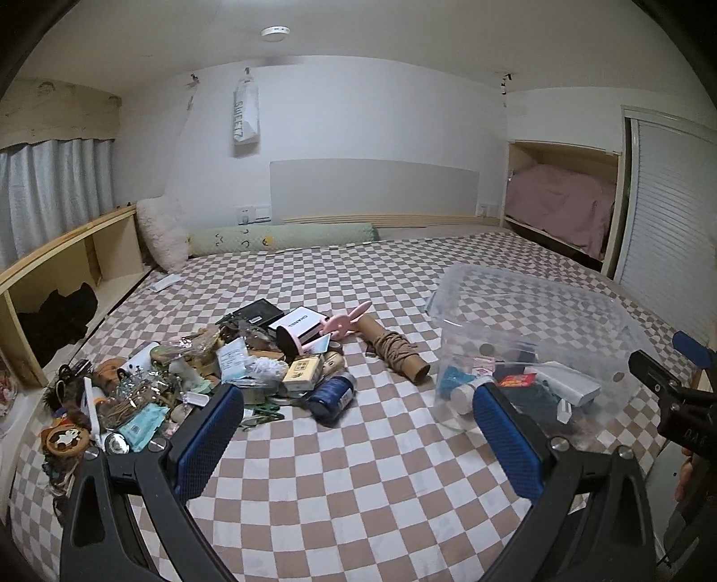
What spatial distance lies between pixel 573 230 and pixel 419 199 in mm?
849

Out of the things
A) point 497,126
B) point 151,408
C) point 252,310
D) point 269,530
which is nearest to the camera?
point 269,530

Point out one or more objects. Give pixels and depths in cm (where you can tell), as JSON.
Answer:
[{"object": "fluffy white pillow", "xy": [161, 233], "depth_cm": 87.0}, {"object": "curtain", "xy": [54, 193]}, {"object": "small white bottle", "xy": [462, 396], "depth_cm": 36.6}, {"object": "cardboard tube", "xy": [395, 354], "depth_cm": 52.7}, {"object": "pink blanket", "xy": [560, 206], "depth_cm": 107.6}, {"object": "wooden shelf", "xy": [67, 278]}]

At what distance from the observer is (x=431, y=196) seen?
4.569 ft

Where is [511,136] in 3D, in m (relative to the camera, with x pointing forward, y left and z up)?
(1.245, -0.954, 1.039)

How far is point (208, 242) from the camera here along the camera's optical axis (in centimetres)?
110.6

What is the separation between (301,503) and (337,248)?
1049 mm

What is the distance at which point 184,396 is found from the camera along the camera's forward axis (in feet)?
1.351

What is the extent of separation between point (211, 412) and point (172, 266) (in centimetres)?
112.4

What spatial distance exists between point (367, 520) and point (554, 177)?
1.682m

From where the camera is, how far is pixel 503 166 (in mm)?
1381

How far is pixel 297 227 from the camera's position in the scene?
1.236 meters

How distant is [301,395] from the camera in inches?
17.67

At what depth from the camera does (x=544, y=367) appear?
0.912ft

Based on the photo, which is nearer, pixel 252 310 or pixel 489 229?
pixel 252 310

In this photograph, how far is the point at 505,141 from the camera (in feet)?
4.257

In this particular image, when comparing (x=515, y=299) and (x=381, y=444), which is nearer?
(x=381, y=444)

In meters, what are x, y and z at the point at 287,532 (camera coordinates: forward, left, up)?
(0.248, 0.083, -0.277)
